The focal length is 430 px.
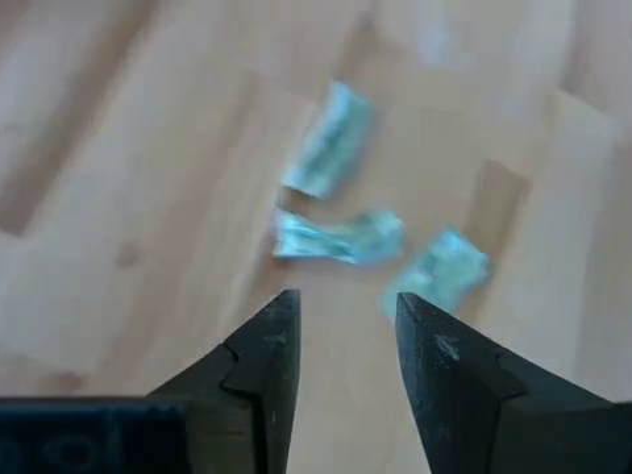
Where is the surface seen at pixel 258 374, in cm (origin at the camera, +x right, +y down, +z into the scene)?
(-0.9, 2.1, 6.6)

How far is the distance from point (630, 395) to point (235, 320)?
0.22 meters

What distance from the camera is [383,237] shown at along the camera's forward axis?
20.3 centimetres

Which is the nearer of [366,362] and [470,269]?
[366,362]

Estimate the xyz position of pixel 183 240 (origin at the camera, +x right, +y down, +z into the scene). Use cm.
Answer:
(-5.7, 0.1, 18.5)

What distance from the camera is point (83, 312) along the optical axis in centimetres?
16.9

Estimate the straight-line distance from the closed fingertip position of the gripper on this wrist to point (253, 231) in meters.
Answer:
0.10

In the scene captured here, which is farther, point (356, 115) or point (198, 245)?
point (356, 115)

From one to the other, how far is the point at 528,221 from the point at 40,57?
10.02 inches

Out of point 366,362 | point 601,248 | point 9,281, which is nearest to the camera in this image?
point 9,281

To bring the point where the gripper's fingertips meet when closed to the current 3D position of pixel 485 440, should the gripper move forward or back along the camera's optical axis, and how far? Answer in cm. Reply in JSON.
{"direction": "back", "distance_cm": 4.4}

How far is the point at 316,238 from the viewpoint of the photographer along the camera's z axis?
0.19m

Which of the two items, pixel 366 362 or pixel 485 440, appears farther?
pixel 366 362

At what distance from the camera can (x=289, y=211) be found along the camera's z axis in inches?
7.84

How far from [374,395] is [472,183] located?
0.12 m

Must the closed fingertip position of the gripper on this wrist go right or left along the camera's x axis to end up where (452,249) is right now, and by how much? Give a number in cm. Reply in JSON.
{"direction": "right", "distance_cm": 5.9}

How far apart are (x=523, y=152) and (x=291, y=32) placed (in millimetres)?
146

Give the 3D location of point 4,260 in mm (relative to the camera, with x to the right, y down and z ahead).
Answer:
(-122, 9, 165)

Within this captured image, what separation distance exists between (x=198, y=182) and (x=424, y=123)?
12.4 cm

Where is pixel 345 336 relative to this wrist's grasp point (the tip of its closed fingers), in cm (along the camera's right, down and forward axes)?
(0.4, 2.6, 8.7)

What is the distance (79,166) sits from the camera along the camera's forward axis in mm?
179

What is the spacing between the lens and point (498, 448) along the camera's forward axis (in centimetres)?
6.1

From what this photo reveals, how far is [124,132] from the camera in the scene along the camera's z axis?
0.19 m

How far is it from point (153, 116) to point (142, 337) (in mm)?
97

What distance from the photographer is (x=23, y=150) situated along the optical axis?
175mm

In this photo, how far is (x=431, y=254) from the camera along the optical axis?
21.4 cm

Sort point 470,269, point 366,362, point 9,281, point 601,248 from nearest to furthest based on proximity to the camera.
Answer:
point 9,281
point 366,362
point 470,269
point 601,248
